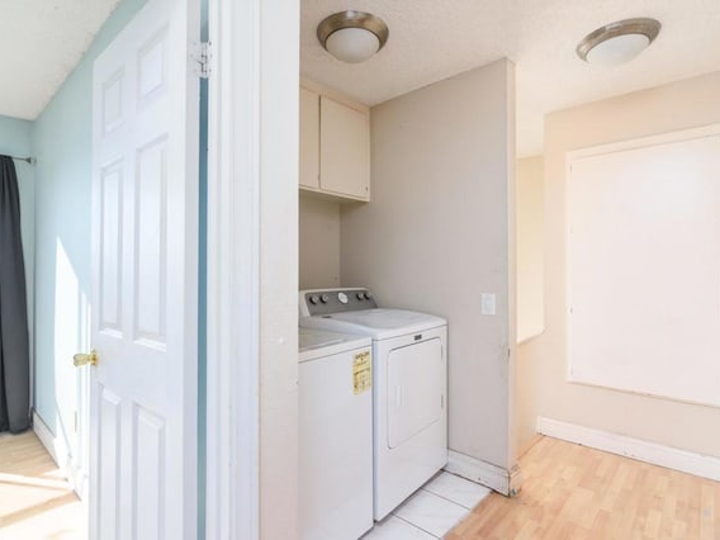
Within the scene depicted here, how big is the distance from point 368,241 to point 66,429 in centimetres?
218

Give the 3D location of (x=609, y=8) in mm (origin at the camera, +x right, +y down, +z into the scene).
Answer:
(1072, -1130, 1687)

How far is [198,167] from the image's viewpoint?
38.5 inches

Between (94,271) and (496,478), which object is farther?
(496,478)

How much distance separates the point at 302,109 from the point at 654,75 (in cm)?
207

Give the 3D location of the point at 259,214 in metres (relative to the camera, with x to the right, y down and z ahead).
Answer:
(-0.26, -0.14, 0.96)

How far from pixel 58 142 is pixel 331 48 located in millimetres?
1823

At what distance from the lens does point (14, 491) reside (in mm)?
2045

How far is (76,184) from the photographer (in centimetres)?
203

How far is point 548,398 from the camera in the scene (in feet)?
9.34

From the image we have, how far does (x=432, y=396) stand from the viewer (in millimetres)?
2176

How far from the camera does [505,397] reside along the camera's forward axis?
211 centimetres

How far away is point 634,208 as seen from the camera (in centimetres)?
251

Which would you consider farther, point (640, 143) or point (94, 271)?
point (640, 143)

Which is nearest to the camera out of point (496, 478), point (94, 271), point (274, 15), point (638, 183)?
point (274, 15)

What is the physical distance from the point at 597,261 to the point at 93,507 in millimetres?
3048

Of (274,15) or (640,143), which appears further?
(640,143)

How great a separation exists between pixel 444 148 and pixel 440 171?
14cm

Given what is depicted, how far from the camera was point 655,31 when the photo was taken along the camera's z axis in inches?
72.1

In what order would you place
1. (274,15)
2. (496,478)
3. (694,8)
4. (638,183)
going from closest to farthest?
(274,15) → (694,8) → (496,478) → (638,183)

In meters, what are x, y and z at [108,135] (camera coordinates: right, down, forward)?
(-0.92, -0.49, 1.37)

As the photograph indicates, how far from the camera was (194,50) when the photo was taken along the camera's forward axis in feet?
3.19

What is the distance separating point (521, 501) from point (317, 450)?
48.6 inches
